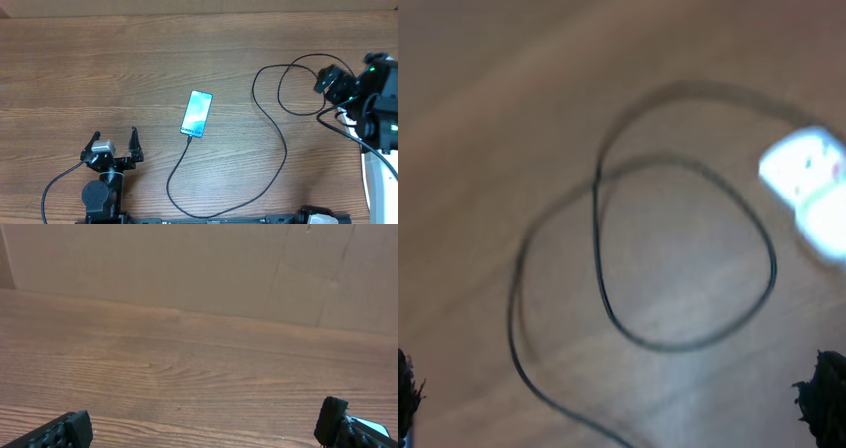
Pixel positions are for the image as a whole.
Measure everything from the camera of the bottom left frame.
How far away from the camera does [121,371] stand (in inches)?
14.75

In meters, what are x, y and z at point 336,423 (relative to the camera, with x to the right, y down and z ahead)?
(0.052, 0.033, 0.087)

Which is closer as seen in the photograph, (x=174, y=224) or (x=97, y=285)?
(x=174, y=224)

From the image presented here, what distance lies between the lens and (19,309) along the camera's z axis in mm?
524

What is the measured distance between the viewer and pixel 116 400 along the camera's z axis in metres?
0.320

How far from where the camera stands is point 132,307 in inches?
23.53

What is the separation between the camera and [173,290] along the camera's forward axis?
23.58 inches

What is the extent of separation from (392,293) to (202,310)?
0.478m

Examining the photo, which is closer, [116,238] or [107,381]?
[107,381]

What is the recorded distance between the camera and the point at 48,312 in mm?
526

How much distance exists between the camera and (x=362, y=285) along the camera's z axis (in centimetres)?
58.0

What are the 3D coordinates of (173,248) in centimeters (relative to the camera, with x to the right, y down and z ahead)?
(-6.1, -20.6, 55.3)

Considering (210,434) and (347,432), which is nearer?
(347,432)

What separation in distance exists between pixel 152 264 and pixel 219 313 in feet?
0.683

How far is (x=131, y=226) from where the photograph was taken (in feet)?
1.751

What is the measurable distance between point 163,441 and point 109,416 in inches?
3.13

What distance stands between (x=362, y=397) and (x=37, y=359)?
1.786 ft
